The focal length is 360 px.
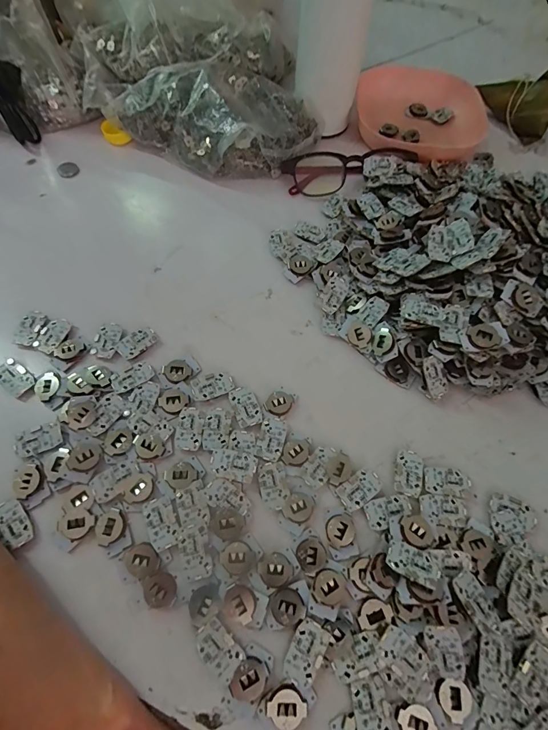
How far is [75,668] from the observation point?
178mm

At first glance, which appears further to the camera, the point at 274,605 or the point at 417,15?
the point at 417,15

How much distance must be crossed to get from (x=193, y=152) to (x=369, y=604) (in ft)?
1.283

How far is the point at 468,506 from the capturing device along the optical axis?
0.237 metres

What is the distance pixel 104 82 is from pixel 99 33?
0.141 ft

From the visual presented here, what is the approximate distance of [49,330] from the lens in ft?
0.900

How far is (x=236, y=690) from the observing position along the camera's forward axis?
0.619 ft

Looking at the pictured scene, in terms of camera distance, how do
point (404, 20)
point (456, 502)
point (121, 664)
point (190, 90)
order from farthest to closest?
point (404, 20) → point (190, 90) → point (456, 502) → point (121, 664)

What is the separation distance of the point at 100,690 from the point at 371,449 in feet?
0.648

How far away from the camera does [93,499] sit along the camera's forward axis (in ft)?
0.737

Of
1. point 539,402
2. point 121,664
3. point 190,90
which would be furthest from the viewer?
point 190,90

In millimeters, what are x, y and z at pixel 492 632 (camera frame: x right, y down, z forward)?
(120, 148, 199)

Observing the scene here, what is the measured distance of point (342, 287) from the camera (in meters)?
0.293

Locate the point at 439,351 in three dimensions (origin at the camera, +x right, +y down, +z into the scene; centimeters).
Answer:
(11.9, -1.0, 25.9)

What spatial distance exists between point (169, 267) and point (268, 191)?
0.131 m

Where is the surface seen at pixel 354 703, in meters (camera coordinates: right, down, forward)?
(0.042, 0.177, 0.189)

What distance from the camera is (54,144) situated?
0.382 metres

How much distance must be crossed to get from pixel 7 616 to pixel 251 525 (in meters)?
0.128

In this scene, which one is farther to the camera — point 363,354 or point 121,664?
point 363,354

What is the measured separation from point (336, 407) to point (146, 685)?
0.635ft

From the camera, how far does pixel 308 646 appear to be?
197 millimetres

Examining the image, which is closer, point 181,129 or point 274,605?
point 274,605

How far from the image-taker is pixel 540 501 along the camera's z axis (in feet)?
0.796
